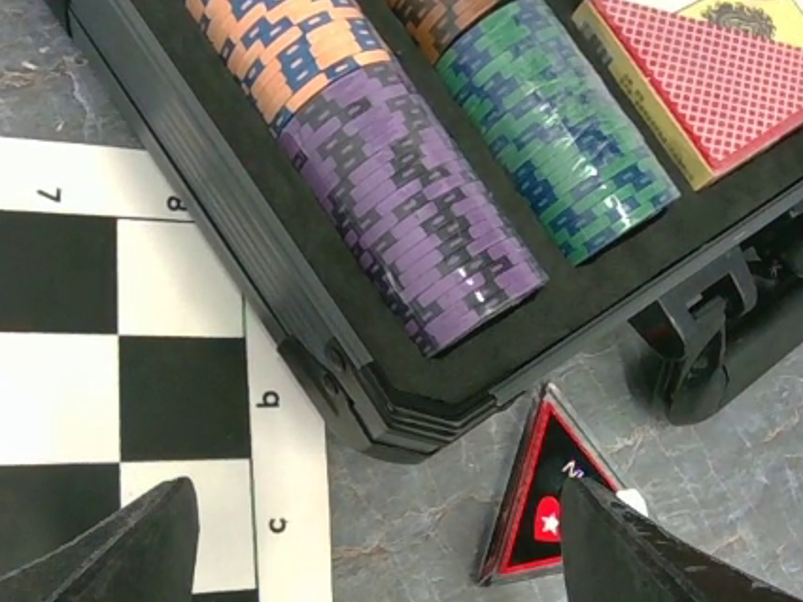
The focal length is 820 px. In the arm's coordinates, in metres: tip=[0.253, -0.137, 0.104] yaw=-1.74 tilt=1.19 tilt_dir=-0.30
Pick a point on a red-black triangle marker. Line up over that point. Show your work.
Red-black triangle marker: pixel (556, 457)
Where the gripper would land: (282, 551)
Error right in the image ≈ 0.087 m
Error up in the image ≈ 0.031 m
Image right, in the arm's axes = (cos(yaw), sin(yaw)) = (cos(-1.74), sin(-1.74)) = (-0.168, -0.986)
Image up, in the arm's axes = (-sin(yaw), cos(yaw)) = (0.986, -0.168)
Move = error right × image right + error up × image up = 0.087 × (-0.168, -0.986) + 0.031 × (0.986, -0.168) = (0.016, -0.091) m
Goal = tip + move = (0.253, -0.137) + (0.016, -0.091) = (0.269, -0.228) m
Distance to move = √(0.016² + (-0.091)²) = 0.092 m
Lined up before the move (within 0.02 m)? 0.092 ≥ 0.02, so no
